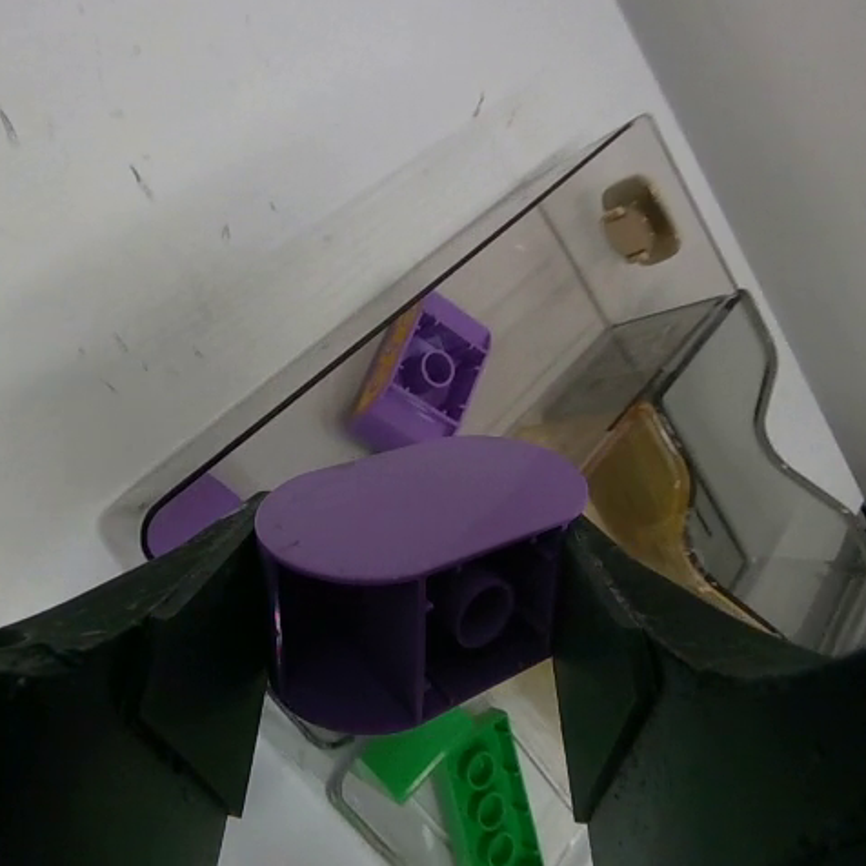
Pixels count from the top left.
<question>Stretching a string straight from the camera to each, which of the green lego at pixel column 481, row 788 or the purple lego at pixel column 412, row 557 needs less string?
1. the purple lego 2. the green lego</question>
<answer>1</answer>
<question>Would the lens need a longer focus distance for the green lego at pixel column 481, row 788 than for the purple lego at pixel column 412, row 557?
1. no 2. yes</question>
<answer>2</answer>
